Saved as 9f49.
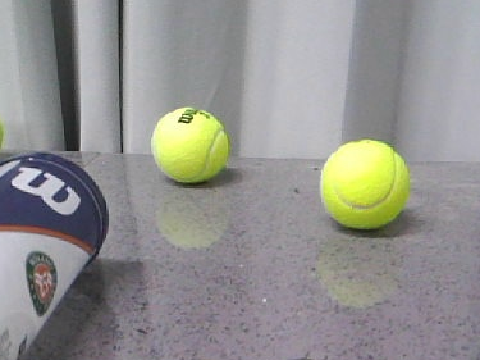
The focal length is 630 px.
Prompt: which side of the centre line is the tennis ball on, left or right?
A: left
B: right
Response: B

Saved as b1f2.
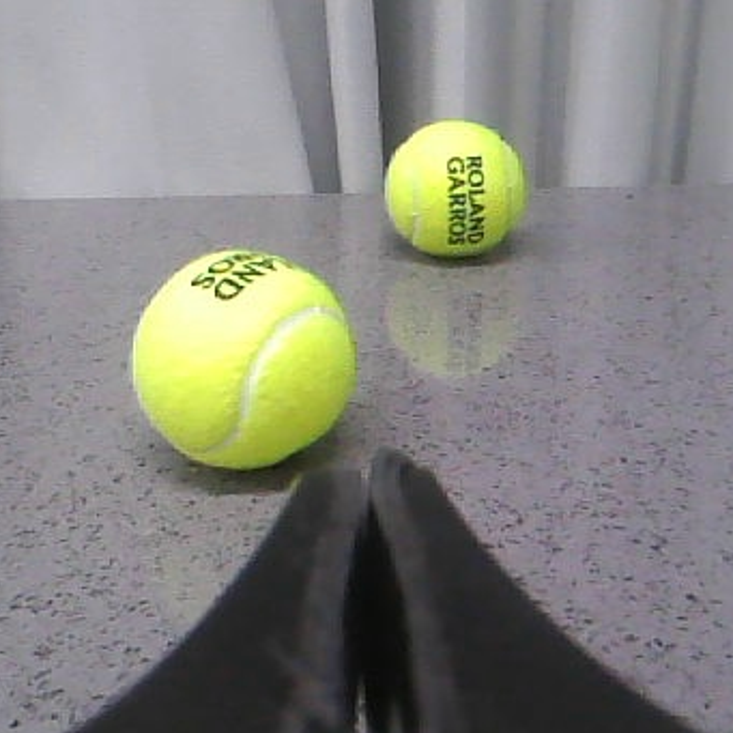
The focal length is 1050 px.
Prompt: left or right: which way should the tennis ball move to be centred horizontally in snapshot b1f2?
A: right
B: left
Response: A

